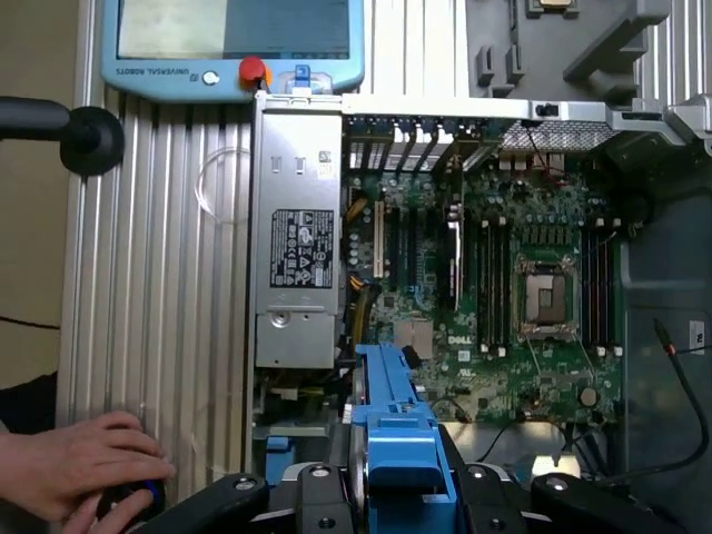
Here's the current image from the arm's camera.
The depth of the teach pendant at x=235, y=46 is 49.8 cm.
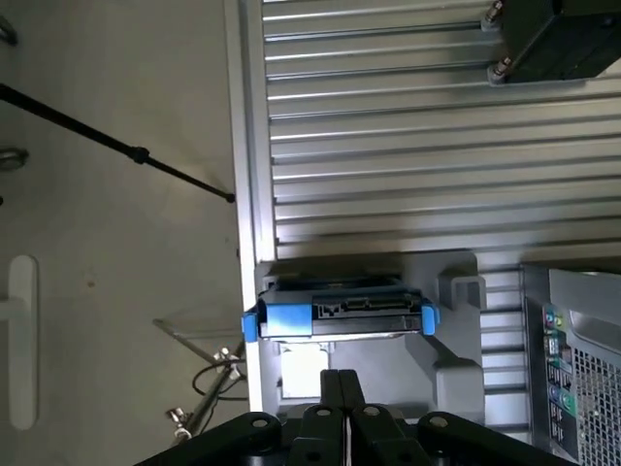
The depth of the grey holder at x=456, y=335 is 36.9 cm.
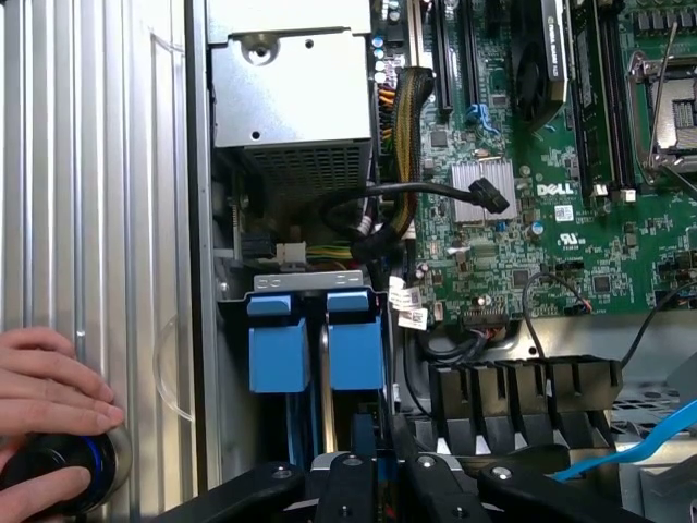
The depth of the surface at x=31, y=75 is 35.6 cm.
